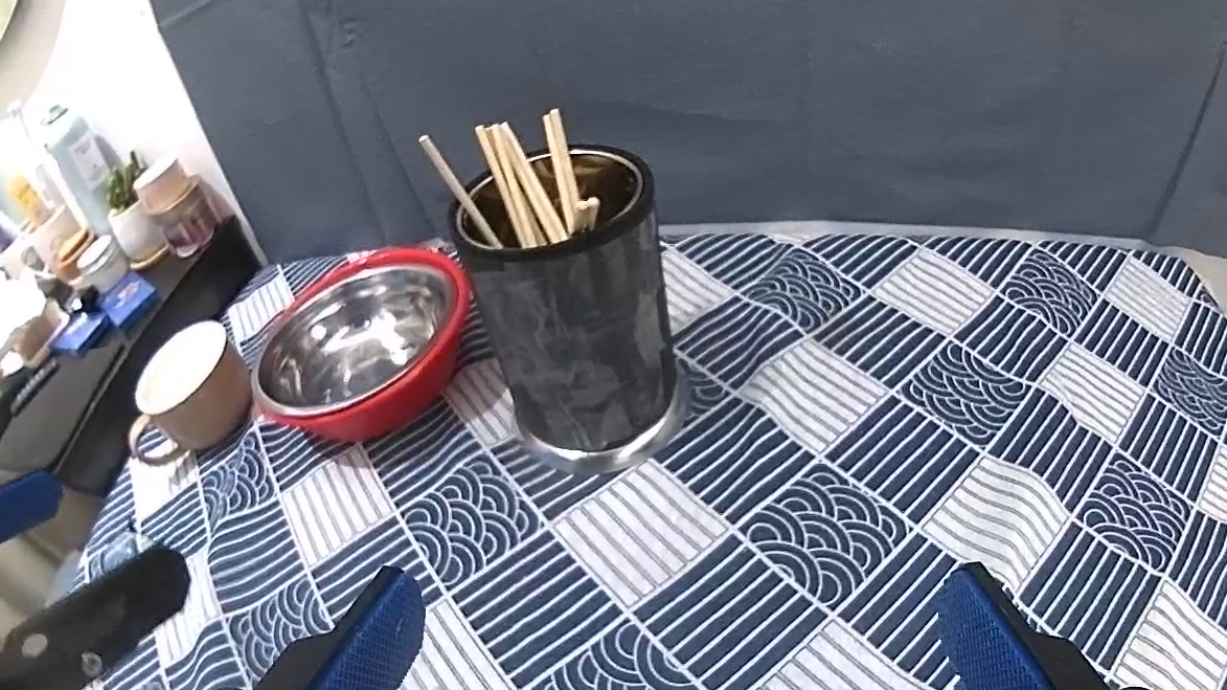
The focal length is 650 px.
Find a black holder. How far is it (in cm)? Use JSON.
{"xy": [578, 312], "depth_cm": 30.5}
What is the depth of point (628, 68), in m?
0.437
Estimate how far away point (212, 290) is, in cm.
54.6
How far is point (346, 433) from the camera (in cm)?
39.1
